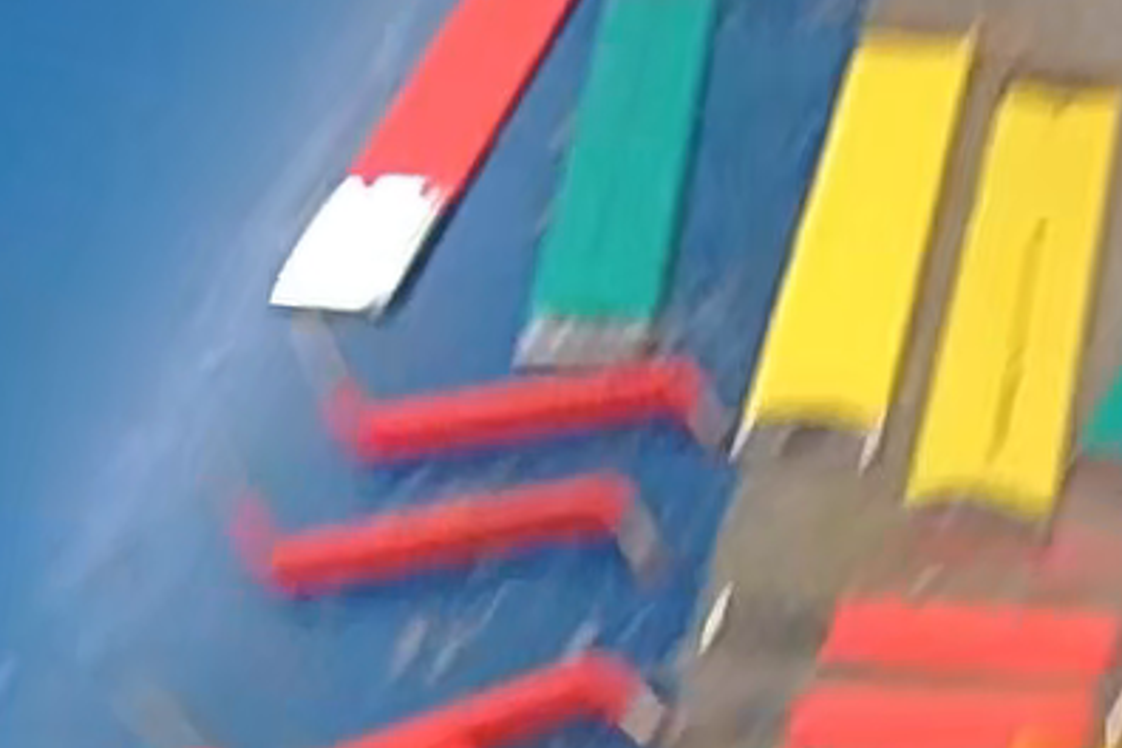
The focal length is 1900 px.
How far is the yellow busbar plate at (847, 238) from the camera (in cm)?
118.1
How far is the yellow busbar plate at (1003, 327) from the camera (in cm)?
114.0
